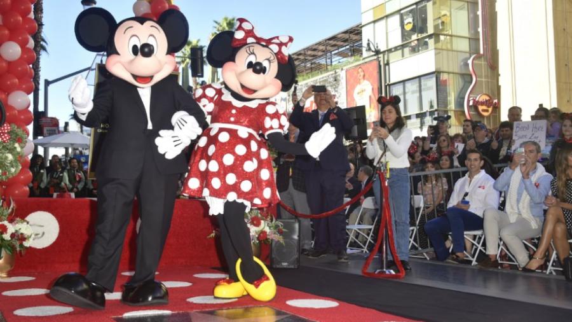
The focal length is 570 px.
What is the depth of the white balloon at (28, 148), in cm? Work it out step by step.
Edge pixels: (31, 140), (25, 156)
Physical size ≈ 19.9 cm
Size in the image = √((31 - 25)² + (156 - 140)²) = 17 px
Distance = focal length · physical size / size in the image = 570 · 19.9 / 17 = 667.2 cm
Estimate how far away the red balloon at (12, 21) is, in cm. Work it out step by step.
Edge pixels: (0, 24), (22, 24)
Physical size ≈ 25.8 cm
Size in the image = 22 - 0 = 22 px
Distance = focal length · physical size / size in the image = 570 · 25.8 / 22 = 668.5 cm
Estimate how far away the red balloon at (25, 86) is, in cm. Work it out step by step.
Edge pixels: (17, 88), (34, 88)
Physical size ≈ 19.1 cm
Size in the image = 34 - 17 = 17 px
Distance = focal length · physical size / size in the image = 570 · 19.1 / 17 = 640.4 cm
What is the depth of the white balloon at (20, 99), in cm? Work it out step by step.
Edge pixels: (7, 100), (30, 100)
Physical size ≈ 26.4 cm
Size in the image = 30 - 7 = 23 px
Distance = focal length · physical size / size in the image = 570 · 26.4 / 23 = 654.3 cm
